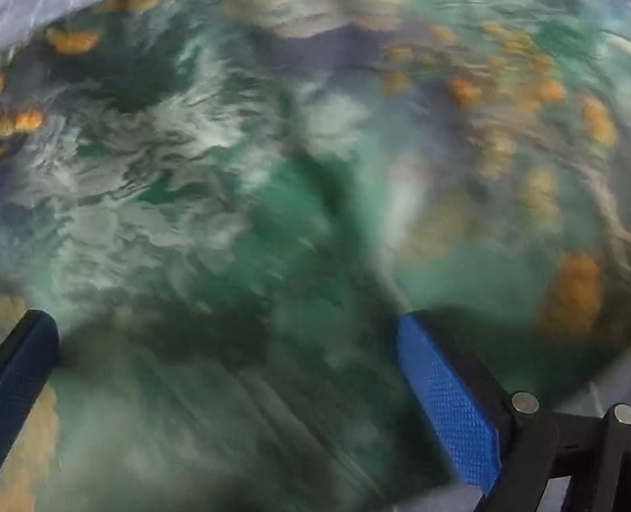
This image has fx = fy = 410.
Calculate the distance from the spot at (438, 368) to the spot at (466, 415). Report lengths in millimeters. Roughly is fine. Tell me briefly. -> Roughly 18 millimetres.
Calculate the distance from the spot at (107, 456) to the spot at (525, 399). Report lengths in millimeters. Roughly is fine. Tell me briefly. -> Roughly 116 millimetres.
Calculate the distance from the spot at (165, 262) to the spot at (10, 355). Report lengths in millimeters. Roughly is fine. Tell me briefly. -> Roughly 64 millimetres.
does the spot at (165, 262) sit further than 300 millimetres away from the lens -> no
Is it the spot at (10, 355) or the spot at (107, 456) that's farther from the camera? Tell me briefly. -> Looks like the spot at (107, 456).
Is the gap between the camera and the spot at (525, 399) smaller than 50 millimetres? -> no
